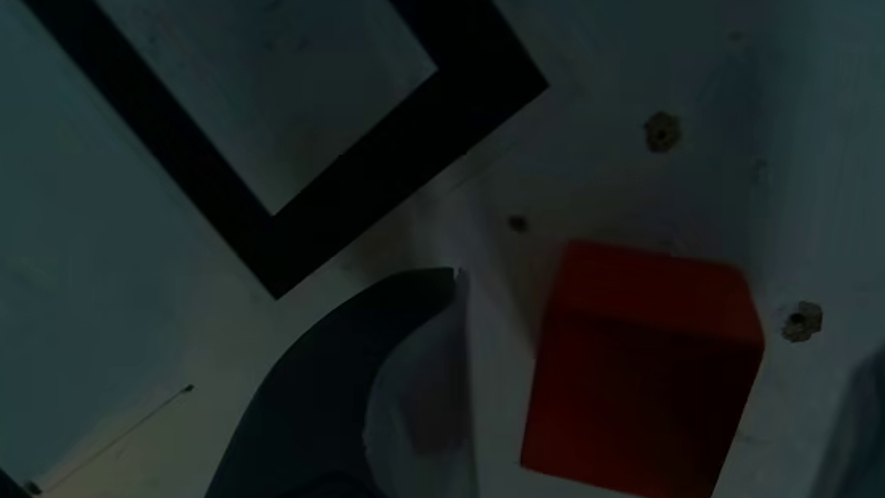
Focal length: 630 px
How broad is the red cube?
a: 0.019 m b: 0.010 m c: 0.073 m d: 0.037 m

d

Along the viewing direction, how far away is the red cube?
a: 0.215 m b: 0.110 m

b

